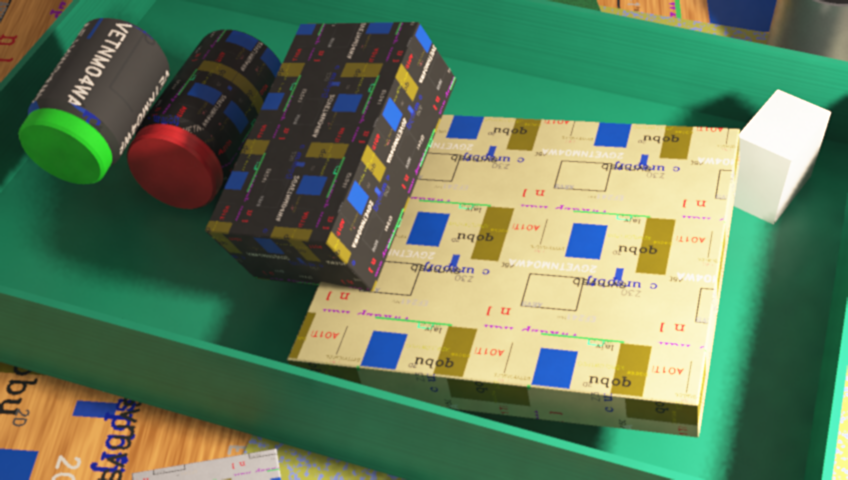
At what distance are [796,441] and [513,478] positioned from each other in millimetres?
189

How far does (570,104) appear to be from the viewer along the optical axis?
102.7 cm

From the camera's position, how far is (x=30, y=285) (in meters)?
0.888

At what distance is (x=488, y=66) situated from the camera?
1058 millimetres

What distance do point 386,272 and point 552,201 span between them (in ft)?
0.390

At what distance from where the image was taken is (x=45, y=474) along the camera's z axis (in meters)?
0.787

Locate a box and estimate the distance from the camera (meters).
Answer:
(546, 276), 0.802 meters

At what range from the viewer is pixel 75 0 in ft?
3.263

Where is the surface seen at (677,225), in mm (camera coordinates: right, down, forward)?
(159, -9, 814)

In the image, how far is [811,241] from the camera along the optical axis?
0.925m

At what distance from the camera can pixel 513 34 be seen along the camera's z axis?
3.371 ft

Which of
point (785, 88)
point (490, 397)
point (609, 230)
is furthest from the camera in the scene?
point (785, 88)

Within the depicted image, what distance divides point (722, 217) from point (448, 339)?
0.190 metres

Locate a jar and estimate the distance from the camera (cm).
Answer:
(203,119), 90.2 cm

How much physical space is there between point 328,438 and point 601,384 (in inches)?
6.66

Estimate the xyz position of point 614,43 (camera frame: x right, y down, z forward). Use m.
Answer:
(0.147, -0.152, 1.002)

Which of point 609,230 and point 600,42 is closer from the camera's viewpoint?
point 609,230

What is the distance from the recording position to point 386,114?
2.670ft

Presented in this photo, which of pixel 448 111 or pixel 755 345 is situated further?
pixel 448 111
